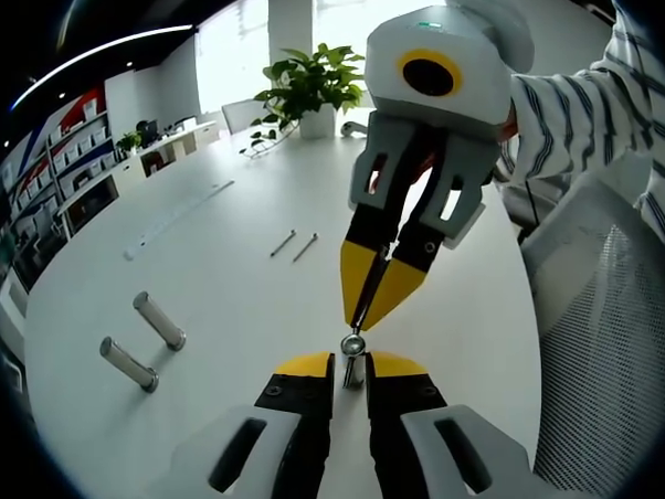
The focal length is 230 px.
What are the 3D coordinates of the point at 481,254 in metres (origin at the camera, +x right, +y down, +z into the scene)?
(0.190, 0.006, 0.257)

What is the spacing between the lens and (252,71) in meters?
2.404

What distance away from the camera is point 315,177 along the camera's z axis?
1.526 ft

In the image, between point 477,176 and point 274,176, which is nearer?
point 477,176

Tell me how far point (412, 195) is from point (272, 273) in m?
0.271

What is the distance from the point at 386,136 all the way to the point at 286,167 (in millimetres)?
451

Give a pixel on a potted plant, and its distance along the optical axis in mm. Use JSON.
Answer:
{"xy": [307, 84], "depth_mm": 624}

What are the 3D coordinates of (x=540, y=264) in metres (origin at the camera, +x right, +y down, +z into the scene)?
(0.289, 0.021, 0.229)

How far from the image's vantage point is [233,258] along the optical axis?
28.1 centimetres

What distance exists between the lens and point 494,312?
0.621 feet

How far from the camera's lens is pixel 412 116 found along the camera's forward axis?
4.47 inches

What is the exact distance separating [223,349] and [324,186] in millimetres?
332

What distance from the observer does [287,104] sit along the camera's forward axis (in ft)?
2.146

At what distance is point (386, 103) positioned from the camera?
0.109 meters

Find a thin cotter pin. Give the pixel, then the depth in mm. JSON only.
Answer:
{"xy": [359, 321], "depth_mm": 129}

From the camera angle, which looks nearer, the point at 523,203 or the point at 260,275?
the point at 260,275

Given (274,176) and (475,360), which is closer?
(475,360)

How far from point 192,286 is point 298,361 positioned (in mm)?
216

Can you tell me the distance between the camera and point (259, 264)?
27.0 centimetres
